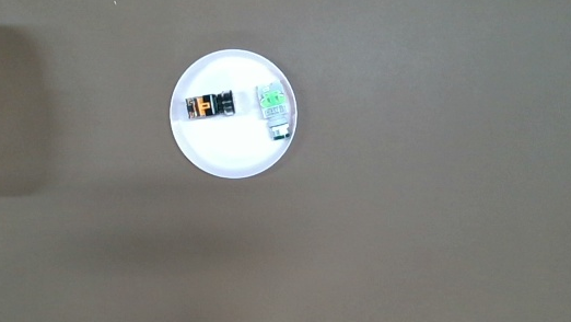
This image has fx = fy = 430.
<question>How far off is the pink plate from whoever took this picture (inches)? No need to be exact.</question>
<answer>25 inches</answer>
<question>Let's figure out how wide the pink plate is. (in inches) No need to be exact.</question>
<answer>7 inches</answer>
